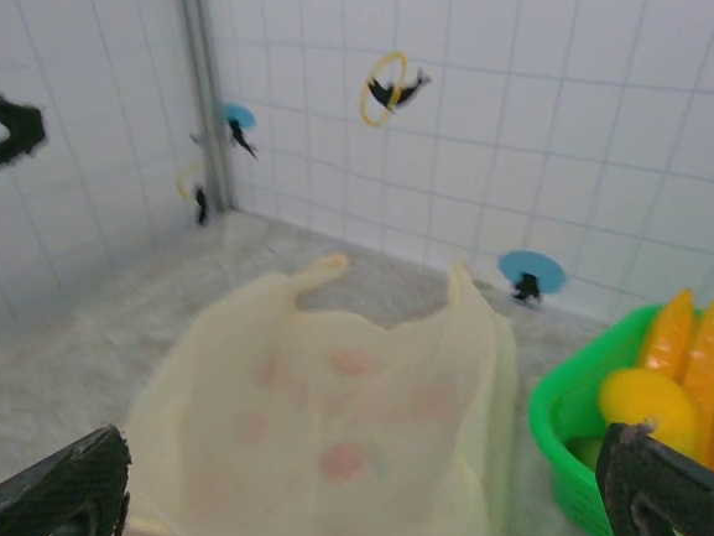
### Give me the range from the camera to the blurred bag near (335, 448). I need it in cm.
45.0 cm

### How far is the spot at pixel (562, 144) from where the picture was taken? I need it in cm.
57.0 cm

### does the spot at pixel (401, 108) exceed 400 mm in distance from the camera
yes

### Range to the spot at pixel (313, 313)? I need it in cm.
61.8 cm

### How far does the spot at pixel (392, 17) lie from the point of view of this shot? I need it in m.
0.619 m

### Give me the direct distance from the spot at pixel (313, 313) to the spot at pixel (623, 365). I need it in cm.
34.9 cm

